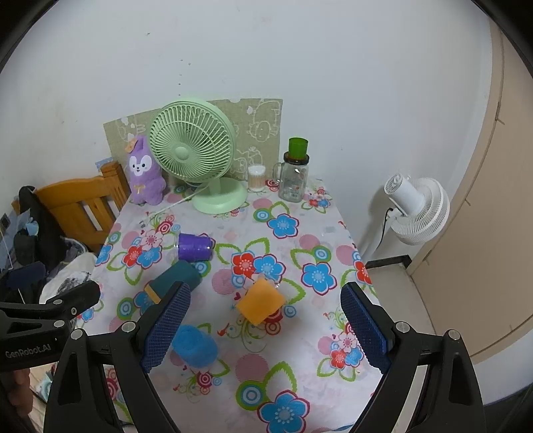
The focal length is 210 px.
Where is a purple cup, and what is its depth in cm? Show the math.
Position in the image: (193, 248)
Endpoints: (193, 262), (196, 235)
Apparent size = √((196 − 193)² + (262 − 235)²) = 27 px
True size ≈ 5.8 cm
Distance = focal length × true size / apparent size = 210 × 5.8 / 27 = 45.1 cm
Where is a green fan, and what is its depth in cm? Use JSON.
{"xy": [191, 137], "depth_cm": 36.5}
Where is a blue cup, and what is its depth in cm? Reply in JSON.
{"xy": [195, 346], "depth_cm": 24.7}
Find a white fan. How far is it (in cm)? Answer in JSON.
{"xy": [420, 200], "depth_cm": 59.5}
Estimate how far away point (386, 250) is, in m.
1.185
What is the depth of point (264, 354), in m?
0.312
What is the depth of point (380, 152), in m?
0.661
